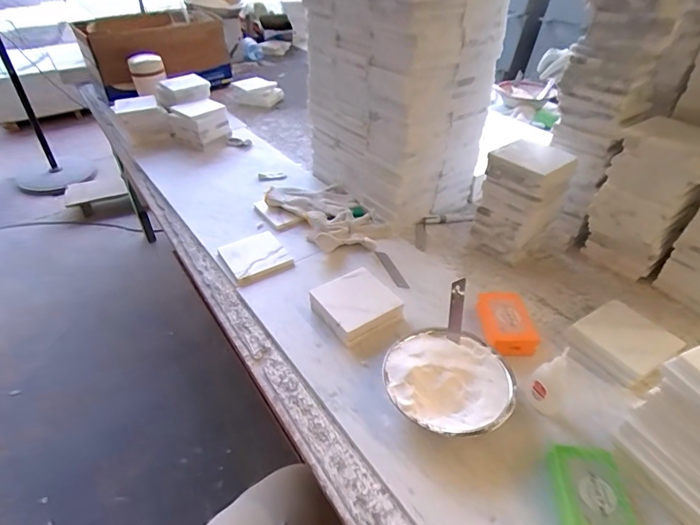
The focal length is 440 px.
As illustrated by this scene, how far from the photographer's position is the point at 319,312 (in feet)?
2.104

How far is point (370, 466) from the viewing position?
481 mm

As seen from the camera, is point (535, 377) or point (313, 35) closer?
point (535, 377)

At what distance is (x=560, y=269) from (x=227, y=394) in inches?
45.12

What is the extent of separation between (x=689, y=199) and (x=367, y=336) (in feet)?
1.654

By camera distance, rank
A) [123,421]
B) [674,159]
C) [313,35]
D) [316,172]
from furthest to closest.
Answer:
[123,421], [316,172], [313,35], [674,159]

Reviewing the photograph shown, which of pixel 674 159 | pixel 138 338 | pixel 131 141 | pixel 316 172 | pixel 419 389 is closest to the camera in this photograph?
pixel 419 389

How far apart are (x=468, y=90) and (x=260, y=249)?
45.3 centimetres

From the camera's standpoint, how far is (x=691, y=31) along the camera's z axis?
2.061 feet

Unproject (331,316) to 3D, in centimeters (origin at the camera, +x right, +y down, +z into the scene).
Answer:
(-2.7, 7.7, 61.8)

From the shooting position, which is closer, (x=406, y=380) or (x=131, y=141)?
(x=406, y=380)

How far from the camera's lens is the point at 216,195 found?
947 millimetres

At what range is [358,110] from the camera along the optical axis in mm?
812

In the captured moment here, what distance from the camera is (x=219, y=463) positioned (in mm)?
1340

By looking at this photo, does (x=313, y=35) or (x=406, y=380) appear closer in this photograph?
(x=406, y=380)

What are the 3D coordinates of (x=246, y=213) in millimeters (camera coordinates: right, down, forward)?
(-210, -99, 889)

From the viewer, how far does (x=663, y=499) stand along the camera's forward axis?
1.441 ft

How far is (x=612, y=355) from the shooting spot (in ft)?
1.889

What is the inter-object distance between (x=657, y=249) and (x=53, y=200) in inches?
110.88

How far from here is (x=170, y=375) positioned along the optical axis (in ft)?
5.153

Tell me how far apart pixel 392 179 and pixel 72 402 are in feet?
4.722

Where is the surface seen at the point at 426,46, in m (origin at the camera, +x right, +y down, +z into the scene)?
(0.113, -0.322, 0.651)

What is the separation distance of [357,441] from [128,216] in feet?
7.245
